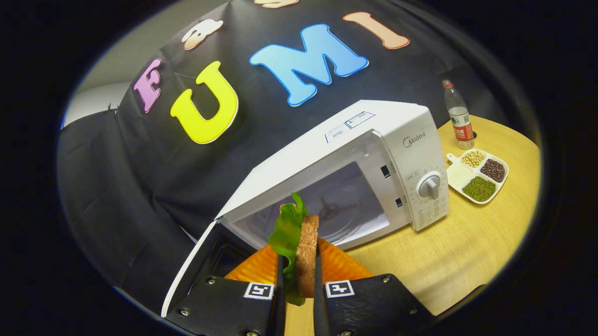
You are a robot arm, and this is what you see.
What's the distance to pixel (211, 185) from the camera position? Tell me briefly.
23.4 inches.
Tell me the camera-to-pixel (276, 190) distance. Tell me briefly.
Looks like 8.4 inches.
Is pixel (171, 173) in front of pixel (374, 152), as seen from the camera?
No.
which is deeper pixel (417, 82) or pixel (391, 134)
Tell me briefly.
Pixel (417, 82) sits farther back.
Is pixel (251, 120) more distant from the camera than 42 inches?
No.
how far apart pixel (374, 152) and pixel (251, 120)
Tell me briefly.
I'd say 17.0 inches.
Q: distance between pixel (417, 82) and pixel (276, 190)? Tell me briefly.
It comes to 25.0 inches.
